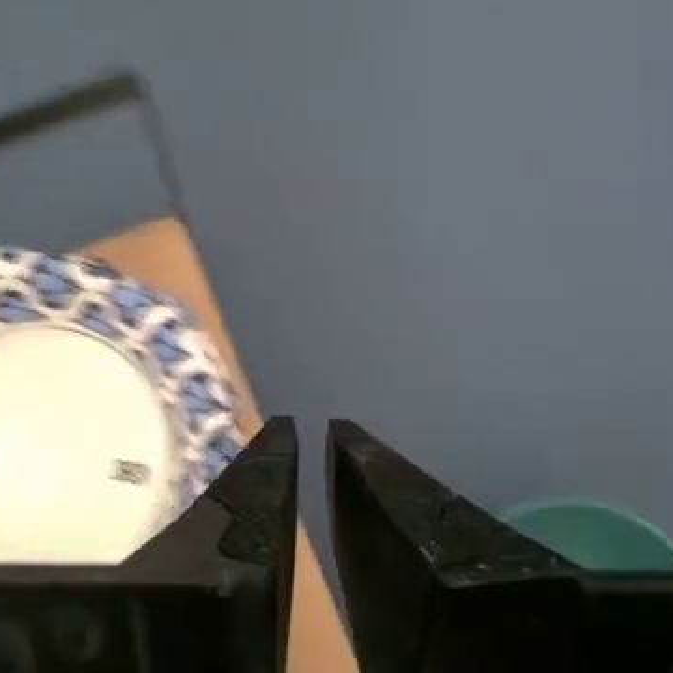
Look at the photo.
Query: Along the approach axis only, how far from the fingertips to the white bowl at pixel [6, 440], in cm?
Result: 15.6cm forward.
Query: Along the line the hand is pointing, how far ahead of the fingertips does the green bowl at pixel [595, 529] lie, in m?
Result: 0.187m in the pointing direction.
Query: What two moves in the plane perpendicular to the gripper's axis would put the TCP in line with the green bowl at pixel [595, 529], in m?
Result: Aligning the claw with the green bowl at pixel [595, 529] in the gripper's frame takes 0.185m right and 0.167m down.
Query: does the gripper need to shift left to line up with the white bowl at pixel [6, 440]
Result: yes
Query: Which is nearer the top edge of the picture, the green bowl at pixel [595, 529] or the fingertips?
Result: The fingertips are closer to the top edge than the green bowl at pixel [595, 529].
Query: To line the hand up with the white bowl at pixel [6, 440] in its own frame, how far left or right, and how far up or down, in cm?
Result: Aligning the claw with the white bowl at pixel [6, 440] in the gripper's frame takes 13.0cm left and 9.0cm down.
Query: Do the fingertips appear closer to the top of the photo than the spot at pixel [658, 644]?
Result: Yes.
